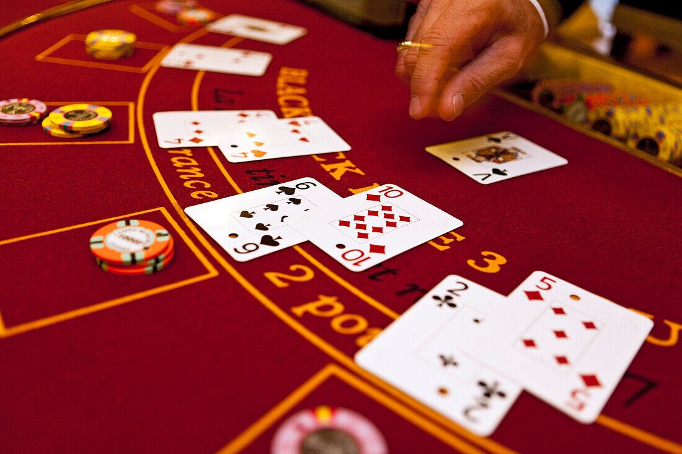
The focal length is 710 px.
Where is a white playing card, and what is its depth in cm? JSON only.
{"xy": [562, 344], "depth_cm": 29.9}
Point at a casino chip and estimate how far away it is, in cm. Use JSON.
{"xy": [328, 433], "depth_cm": 25.1}
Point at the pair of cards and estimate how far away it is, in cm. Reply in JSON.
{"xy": [506, 349], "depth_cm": 29.2}
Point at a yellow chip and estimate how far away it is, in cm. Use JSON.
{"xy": [80, 117], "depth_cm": 43.1}
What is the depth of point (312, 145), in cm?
44.3
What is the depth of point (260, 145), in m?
0.435
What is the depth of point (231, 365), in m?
0.278
